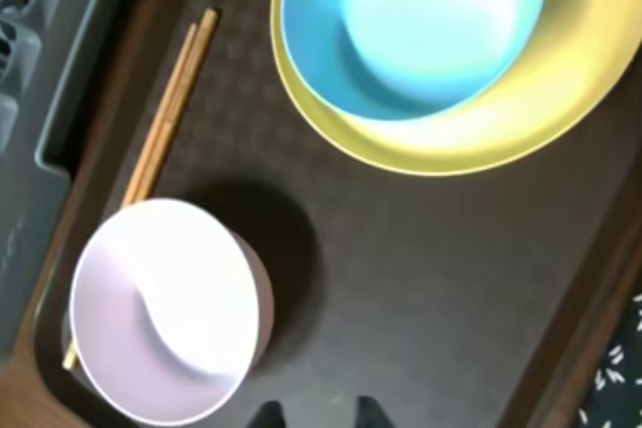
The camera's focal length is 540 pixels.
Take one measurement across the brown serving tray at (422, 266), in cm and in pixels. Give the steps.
True span ≈ 30.8 cm
Edge pixels: (127, 83), (622, 279)
Span in the image = √((622 − 127)² + (279 − 83)²) = 532 px
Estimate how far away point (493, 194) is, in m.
0.27
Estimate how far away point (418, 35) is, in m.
0.28
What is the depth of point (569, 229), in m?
0.26
